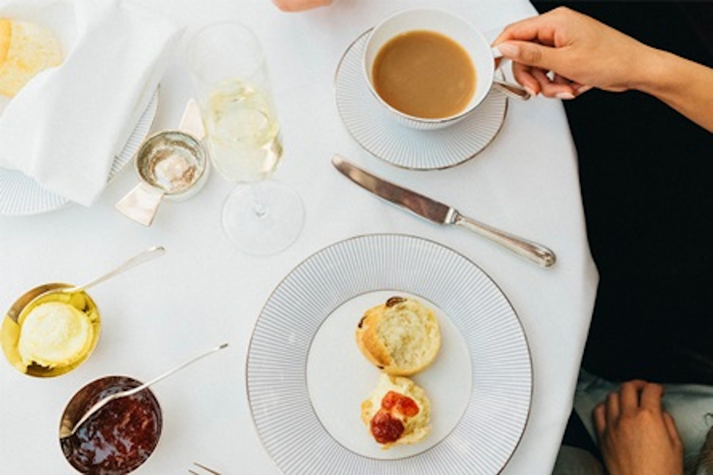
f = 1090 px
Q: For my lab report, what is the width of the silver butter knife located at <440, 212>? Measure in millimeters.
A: 17
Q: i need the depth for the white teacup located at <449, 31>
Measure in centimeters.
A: 94.7
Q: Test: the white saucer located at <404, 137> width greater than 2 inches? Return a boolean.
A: True
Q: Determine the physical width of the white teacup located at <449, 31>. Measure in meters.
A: 0.102
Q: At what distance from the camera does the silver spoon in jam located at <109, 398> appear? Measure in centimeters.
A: 87.5
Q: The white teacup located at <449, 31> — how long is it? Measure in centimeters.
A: 14.5
